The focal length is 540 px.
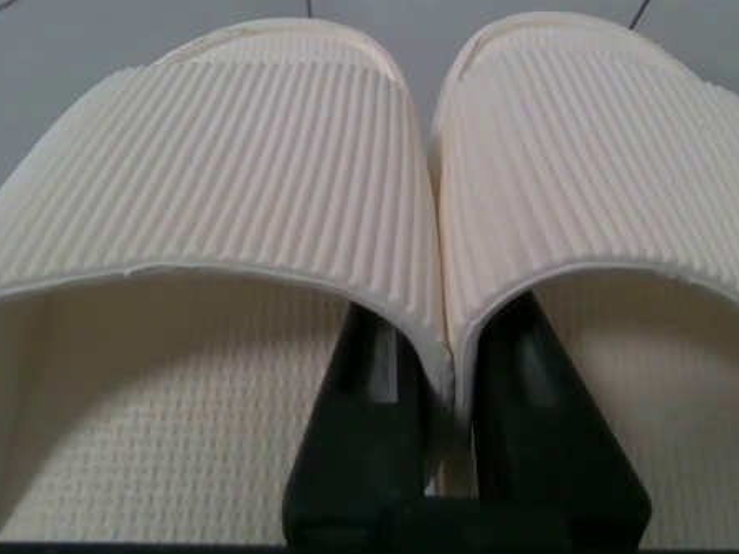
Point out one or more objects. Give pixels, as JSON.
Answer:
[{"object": "white slippers", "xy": [433, 220]}]

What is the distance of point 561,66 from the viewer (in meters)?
0.132

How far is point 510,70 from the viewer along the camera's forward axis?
134 mm

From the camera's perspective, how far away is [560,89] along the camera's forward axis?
0.406 ft

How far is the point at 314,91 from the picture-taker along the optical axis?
0.412ft

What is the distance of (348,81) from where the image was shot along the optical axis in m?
0.132

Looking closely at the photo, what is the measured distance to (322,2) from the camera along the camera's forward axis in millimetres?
330
